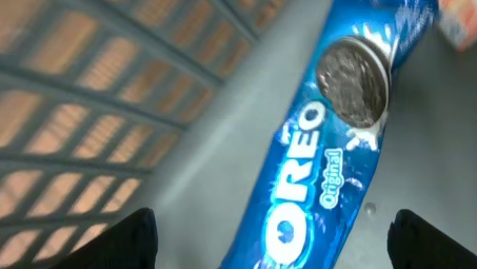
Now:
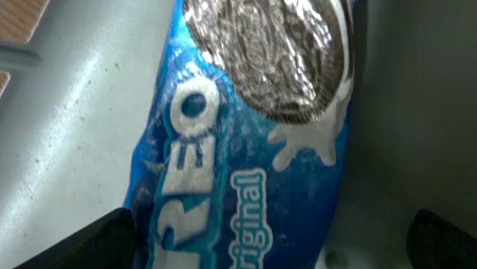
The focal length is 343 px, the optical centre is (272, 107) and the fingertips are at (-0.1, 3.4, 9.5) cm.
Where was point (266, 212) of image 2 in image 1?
[341, 169]
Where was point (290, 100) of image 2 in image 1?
[359, 117]
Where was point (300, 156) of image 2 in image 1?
[360, 144]
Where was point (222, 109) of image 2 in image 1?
[325, 118]
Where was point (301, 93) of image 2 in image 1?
[366, 115]
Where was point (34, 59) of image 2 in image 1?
[221, 84]
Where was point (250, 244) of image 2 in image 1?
[332, 183]
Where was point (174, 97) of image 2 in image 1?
[302, 110]
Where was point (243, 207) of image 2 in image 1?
[330, 166]
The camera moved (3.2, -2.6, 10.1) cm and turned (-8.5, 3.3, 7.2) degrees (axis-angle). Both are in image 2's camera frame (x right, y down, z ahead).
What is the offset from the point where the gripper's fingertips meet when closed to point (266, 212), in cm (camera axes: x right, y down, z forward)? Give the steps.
In image 1: (341, 169)
Lens distortion: small
With the camera's turn undone = (341, 169) rotated by (8.5, -3.3, -7.2) degrees = (324, 110)
Disparity in y = 110 - 212 = -102 px
Pixels from centre = 110 - 107 = 3 px
Depth = (focal length * move down - pixels from centre * move ahead) / disparity = (343 * (-2.6) - 3 * 10.1) / (-102) = (-891.8 - 30.3) / (-102) = -922.1 / (-102) = 9.0 cm
Right of the camera = (x - centre x) * depth / focal length = (266 - 272) * 9.0 / 343 = -0.2 cm
Down from the camera = (y - centre y) * depth / focal length = (212 - 107) * 9.0 / 343 = 2.8 cm
Offset = (right, down, depth) - fingertips = (-0.2, 2.8, 9.0) - (-0.1, 3.4, 9.5) = (-0.1, -0.6, -0.5) cm
Between the fingers? yes
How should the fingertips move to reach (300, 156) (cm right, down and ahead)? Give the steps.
In image 1: (360, 144)
Lens distortion: small
With the camera's turn undone = (360, 144) rotated by (8.5, -3.3, -7.2) degrees = (340, 83)
Disparity in y = 83 - 156 = -73 px
Pixels from centre = 83 - 107 = -24 px
Depth = (focal length * move down - pixels from centre * move ahead) / disparity = (343 * (-2.6) - (-24) * 10.1) / (-73) = (-891.8 - (-242.4)) / (-73) = -649.4 / (-73) = 8.9 cm
Right of the camera = (x - centre x) * depth / focal length = (300 - 272) * 8.9 / 343 = 0.7 cm
Down from the camera = (y - centre y) * depth / focal length = (156 - 107) * 8.9 / 343 = 1.3 cm
Offset = (right, down, depth) - fingertips = (0.7, 1.3, 8.9) - (-0.1, 3.4, 9.5) = (0.8, -2.1, -0.6) cm
Between the fingers? no
